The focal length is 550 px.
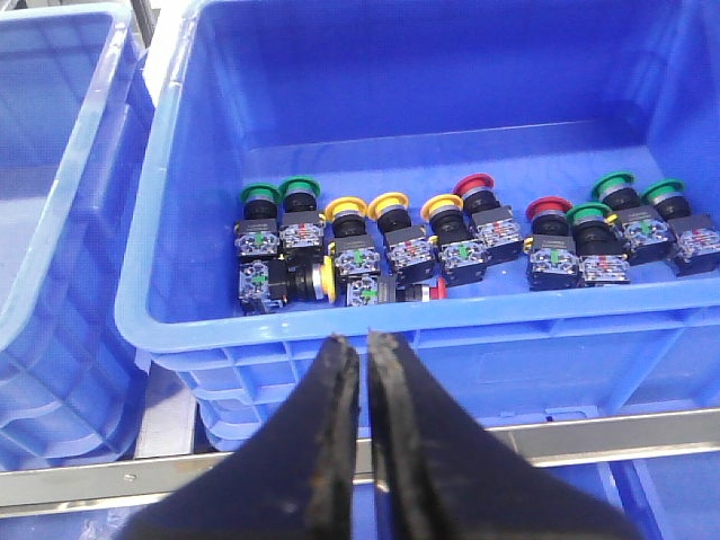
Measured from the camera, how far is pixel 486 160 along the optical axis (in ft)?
1.783

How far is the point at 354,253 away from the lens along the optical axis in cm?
44.7

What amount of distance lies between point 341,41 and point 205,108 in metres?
0.137

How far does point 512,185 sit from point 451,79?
115mm

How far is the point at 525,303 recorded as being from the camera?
26.4 cm

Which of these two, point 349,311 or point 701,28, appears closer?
point 349,311

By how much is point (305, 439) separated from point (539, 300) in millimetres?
214

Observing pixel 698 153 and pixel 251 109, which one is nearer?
pixel 698 153

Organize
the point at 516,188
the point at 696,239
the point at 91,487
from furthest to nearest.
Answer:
the point at 516,188
the point at 696,239
the point at 91,487

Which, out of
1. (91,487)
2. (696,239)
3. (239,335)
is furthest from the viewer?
(696,239)

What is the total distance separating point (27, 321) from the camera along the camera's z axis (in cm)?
27.2

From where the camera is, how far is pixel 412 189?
0.524 metres

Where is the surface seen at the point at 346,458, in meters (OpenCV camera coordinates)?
(-0.002, 0.027, 0.081)

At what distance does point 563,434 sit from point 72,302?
0.317m

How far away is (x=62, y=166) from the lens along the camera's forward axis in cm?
33.2

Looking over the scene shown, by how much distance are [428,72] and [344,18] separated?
0.096m

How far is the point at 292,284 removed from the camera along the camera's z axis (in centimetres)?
43.8

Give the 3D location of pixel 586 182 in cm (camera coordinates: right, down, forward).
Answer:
(21.4, -8.3, 52.1)

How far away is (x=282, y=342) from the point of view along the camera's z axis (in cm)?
27.5

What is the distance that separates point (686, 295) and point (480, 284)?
0.205 meters

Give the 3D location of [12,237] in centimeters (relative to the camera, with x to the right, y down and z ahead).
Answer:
(-31.5, -3.0, 50.5)

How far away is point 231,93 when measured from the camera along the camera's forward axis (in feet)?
1.640

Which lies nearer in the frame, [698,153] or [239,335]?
[239,335]
